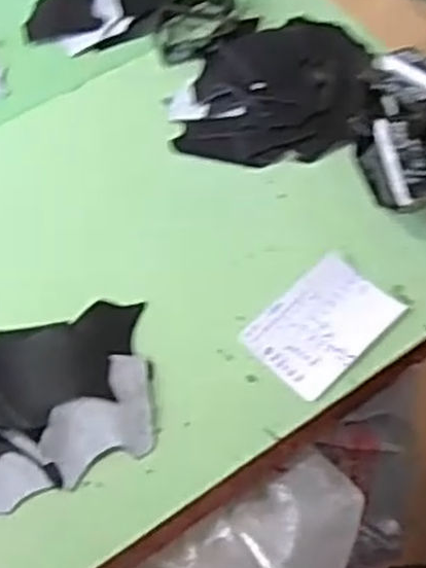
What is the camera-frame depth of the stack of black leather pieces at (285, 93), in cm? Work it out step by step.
Edges: (176, 112), (362, 112)
True span parallel to the image plane: about 23.9 cm
Span in pixels = 362 - 176 = 186 px
Focal length: about 810 px
Distance from the camera = focal length * true span / span in pixels = 810 * 23.9 / 186 = 104.1 cm
